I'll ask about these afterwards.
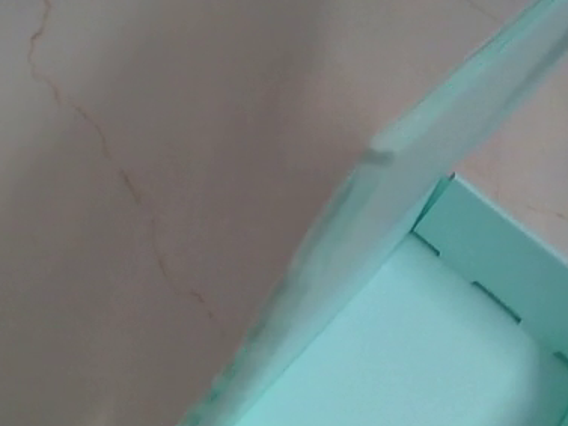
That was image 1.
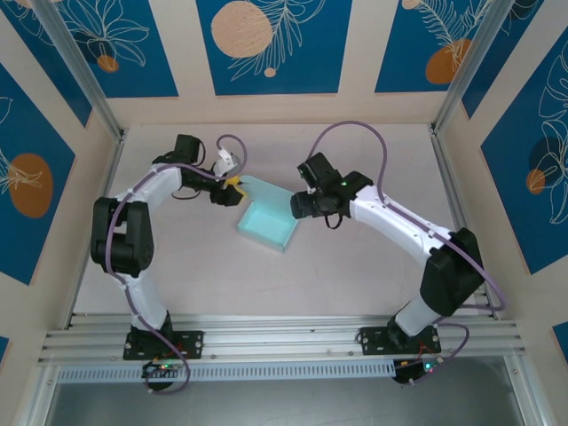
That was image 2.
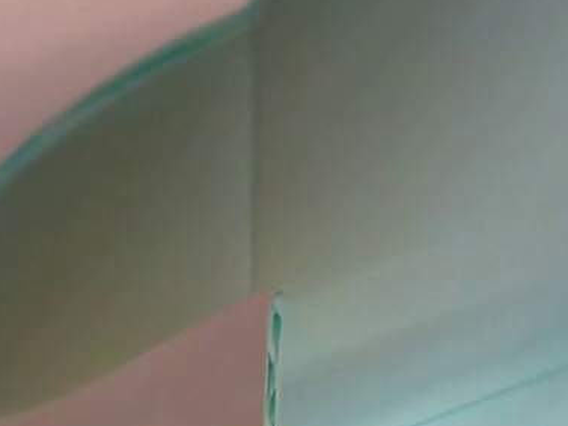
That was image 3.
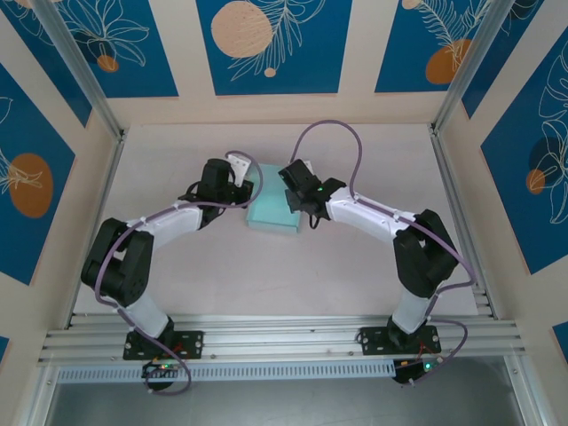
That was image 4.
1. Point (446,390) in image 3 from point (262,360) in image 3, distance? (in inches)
2.6 in
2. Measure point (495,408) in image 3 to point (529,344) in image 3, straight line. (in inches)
1.4 in
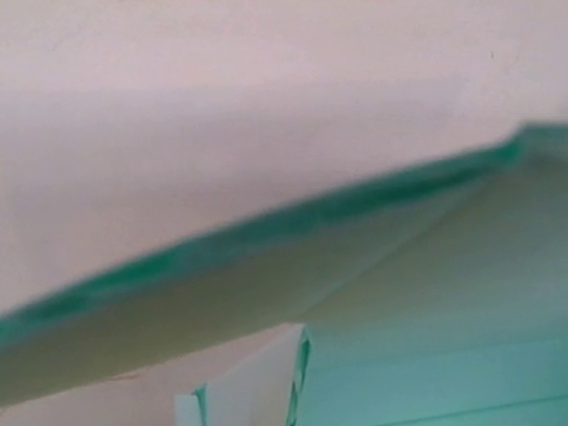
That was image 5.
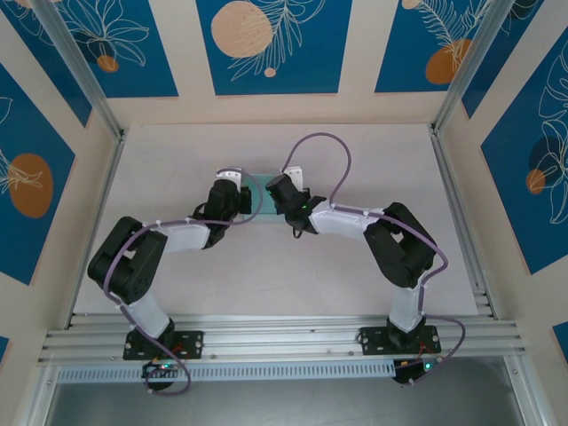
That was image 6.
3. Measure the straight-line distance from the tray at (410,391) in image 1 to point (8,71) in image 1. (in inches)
9.2 in
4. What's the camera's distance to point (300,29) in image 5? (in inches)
12.9 in
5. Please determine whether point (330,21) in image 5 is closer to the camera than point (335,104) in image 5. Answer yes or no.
no
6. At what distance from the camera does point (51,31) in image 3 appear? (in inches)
11.6 in
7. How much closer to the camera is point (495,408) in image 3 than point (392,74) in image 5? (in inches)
4.2 in
